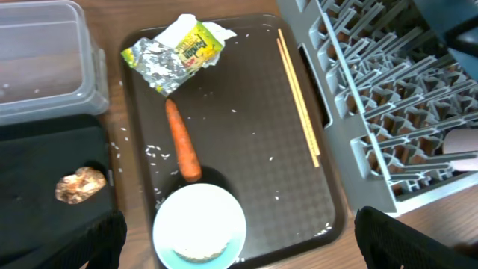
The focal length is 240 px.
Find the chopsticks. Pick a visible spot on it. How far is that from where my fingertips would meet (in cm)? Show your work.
Where the fingertips would meet: at (238, 220), depth ≈ 9.5 cm
Chopsticks: at (299, 97), depth ≈ 42.6 cm
Ahead = object depth - fingertip depth = 42.6 - 9.5 = 33.1 cm
Right of the fingertips ≈ 10.3 cm
Down from the fingertips ≈ -9.9 cm
Distance = sqrt(ahead^2 + right^2 + down^2) = sqrt(33.1^2 + 10.3^2 + (-9.9)^2) = 36.1 cm
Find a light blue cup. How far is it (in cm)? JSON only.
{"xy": [199, 232], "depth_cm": 35.1}
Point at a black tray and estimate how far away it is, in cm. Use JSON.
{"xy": [45, 161], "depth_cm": 34.8}
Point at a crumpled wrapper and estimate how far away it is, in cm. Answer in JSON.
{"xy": [175, 52], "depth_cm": 39.3}
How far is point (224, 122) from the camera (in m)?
0.40
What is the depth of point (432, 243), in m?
0.07
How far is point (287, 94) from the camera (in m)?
0.43
